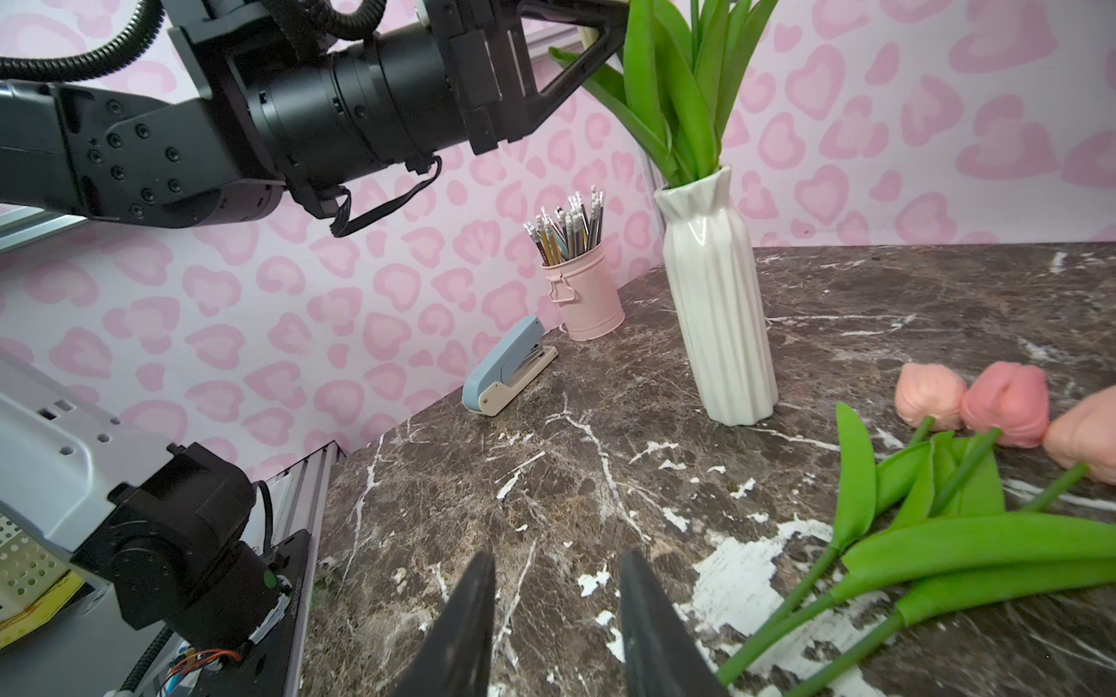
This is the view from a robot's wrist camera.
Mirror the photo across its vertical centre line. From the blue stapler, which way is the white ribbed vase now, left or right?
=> Left
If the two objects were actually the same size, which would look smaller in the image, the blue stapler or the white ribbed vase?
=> The blue stapler
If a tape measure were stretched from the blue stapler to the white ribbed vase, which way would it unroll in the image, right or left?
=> Right
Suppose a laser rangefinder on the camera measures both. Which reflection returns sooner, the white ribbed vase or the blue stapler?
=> The white ribbed vase
